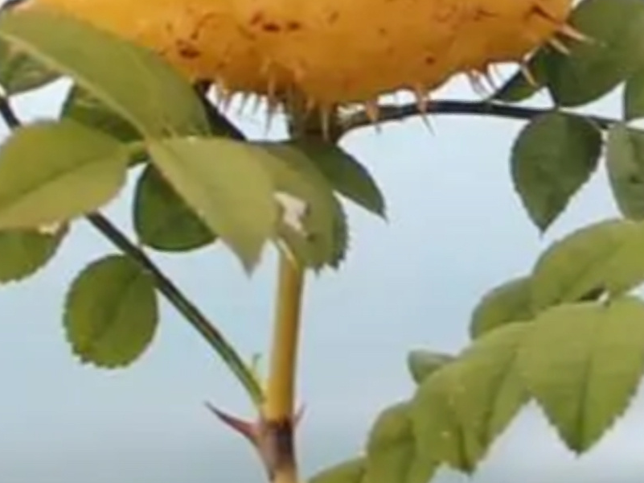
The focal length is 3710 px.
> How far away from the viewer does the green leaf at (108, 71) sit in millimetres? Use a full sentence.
The estimated depth of the green leaf at (108, 71) from the camera is 219 mm.
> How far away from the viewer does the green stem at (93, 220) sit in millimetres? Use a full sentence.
The estimated depth of the green stem at (93, 220) from the camera is 247 mm.
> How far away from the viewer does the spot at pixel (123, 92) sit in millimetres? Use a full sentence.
The estimated depth of the spot at pixel (123, 92) from the camera is 219 mm.
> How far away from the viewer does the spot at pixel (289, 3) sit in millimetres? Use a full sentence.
The estimated depth of the spot at pixel (289, 3) from the camera is 227 mm.
